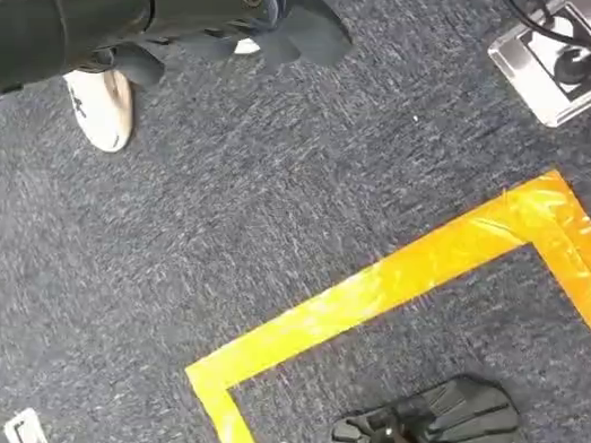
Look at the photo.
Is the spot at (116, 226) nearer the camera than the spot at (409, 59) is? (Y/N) N
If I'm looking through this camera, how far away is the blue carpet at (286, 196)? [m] 0.689 m
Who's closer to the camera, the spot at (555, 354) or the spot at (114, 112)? The spot at (555, 354)
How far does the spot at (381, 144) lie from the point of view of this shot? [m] 0.634 m
